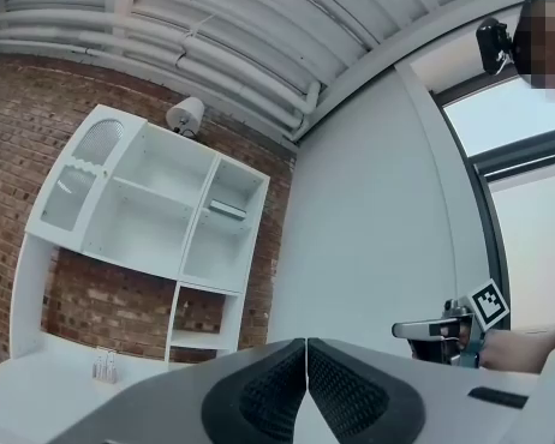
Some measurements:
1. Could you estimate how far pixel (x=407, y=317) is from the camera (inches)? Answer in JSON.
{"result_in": 17.4}
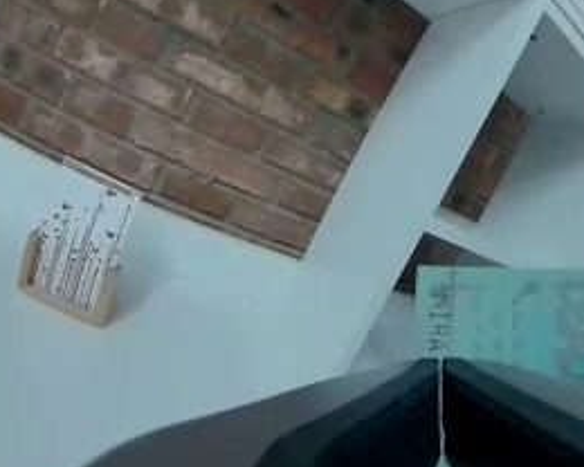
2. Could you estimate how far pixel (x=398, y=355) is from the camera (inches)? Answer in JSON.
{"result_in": 24.1}
